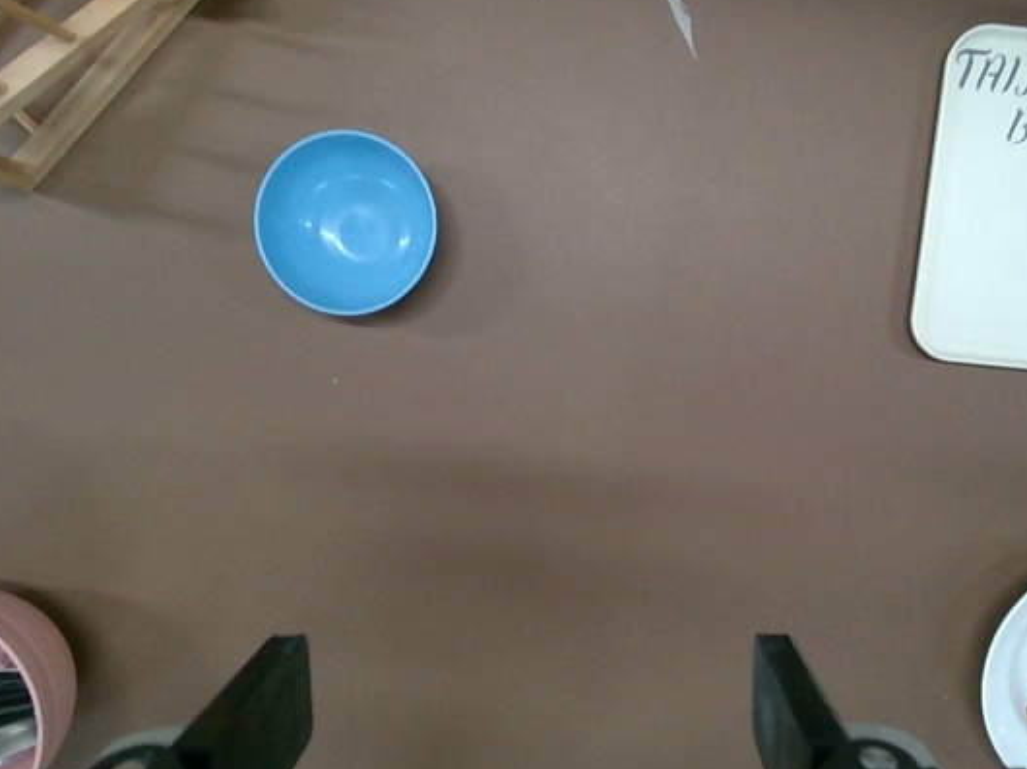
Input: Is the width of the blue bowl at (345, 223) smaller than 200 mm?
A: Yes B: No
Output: A
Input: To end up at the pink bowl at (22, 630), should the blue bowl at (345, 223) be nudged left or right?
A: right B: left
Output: B
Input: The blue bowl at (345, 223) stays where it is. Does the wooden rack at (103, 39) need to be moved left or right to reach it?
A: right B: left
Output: A
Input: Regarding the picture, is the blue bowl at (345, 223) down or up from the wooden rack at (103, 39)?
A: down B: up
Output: A
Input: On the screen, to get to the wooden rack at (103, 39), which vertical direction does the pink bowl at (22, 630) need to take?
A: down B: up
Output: B
